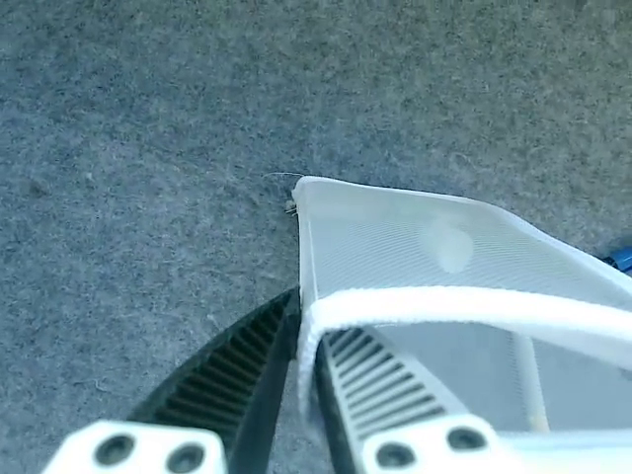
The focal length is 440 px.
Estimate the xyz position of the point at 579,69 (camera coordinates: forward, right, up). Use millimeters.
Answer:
(317, 188, 115)

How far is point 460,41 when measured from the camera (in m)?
0.31

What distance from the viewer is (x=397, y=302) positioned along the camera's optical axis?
0.359ft

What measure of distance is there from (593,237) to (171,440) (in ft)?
1.04

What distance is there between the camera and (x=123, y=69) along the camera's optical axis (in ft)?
0.95

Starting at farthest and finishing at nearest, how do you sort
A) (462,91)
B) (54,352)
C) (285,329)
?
(462,91), (54,352), (285,329)

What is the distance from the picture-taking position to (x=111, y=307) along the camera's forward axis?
0.28m

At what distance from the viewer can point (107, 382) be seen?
272 mm

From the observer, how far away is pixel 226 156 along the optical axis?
0.956ft

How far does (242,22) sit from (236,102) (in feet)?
0.18

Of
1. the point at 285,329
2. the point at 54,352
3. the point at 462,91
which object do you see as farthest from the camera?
the point at 462,91

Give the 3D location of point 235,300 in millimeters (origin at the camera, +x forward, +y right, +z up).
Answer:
(283, -49, -44)

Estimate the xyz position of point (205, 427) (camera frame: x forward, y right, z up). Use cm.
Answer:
(8.2, -2.0, -3.6)

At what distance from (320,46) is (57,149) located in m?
0.18

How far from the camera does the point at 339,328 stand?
0.11 metres

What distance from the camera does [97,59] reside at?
29.0 cm

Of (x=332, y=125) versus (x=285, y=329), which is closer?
(x=285, y=329)

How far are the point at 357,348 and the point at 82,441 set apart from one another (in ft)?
0.19

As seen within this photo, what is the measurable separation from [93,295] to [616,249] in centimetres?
34.4

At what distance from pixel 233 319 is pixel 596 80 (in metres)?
0.30

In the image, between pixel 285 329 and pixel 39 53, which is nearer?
pixel 285 329

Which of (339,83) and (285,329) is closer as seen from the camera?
(285,329)

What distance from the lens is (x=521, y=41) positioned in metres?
0.32
